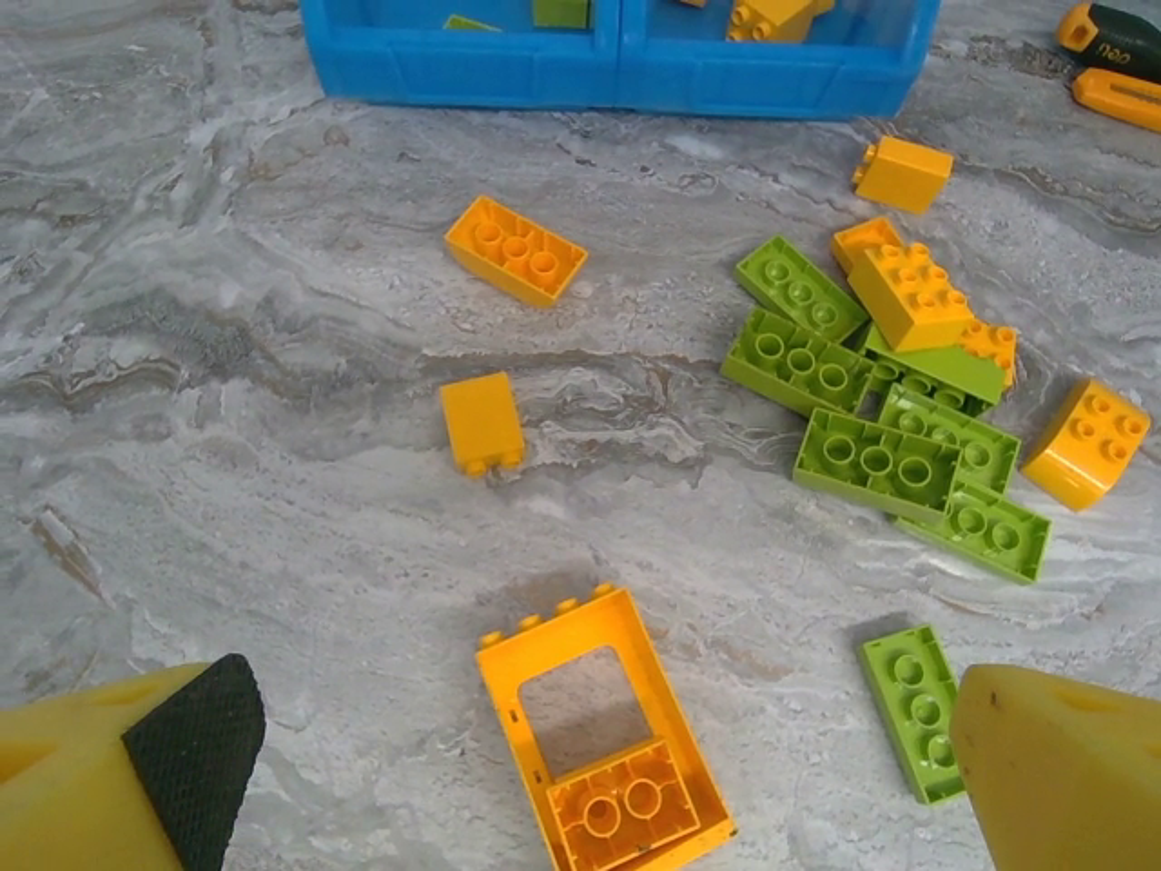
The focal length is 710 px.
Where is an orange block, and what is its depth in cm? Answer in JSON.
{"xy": [1082, 454], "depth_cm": 32.1}
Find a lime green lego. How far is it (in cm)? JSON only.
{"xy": [784, 362], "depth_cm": 33.3}
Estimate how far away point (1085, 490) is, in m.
0.321
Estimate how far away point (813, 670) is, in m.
0.301
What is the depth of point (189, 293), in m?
0.355
